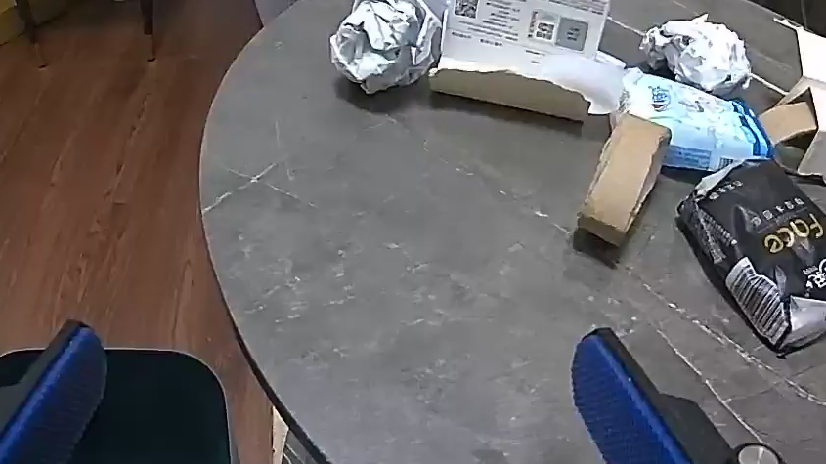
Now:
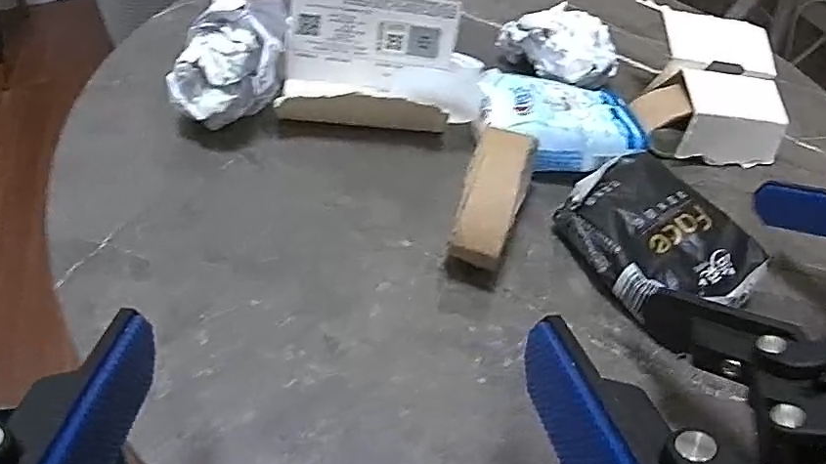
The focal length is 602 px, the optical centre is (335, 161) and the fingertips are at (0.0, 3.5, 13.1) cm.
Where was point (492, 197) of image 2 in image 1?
[624, 176]
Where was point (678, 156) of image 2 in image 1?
[800, 173]
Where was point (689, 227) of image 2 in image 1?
[802, 232]
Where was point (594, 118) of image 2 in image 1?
[725, 123]
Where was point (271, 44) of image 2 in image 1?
[430, 18]
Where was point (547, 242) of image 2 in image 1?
[670, 231]
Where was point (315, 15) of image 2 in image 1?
out of view
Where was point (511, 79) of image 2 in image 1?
[651, 79]
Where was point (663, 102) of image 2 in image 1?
[790, 116]
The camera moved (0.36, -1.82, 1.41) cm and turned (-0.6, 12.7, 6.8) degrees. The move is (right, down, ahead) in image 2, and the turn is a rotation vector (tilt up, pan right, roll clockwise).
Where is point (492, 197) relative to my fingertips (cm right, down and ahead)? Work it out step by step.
In image 1: (624, 176)
Lens distortion: too large to triangulate
Depth ≈ 18.8 cm
Right of the camera ≈ 5.1 cm
Down from the camera ≈ 1.2 cm
From the fingertips = (right, down, depth) − fingertips = (5.1, 1.2, 18.8) − (0.0, 3.5, 13.1) = (5.1, -2.3, 5.7) cm
Is that point where the fingertips would close? no
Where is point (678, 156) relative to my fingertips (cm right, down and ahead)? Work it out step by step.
In image 1: (800, 173)
Lens distortion: too large to triangulate
Depth ≈ 25.1 cm
Right of the camera ≈ 16.2 cm
Down from the camera ≈ -0.2 cm
From the fingertips = (right, down, depth) − fingertips = (16.2, -0.2, 25.1) − (0.0, 3.5, 13.1) = (16.2, -3.7, 12.0) cm
Is that point where the fingertips would close? no
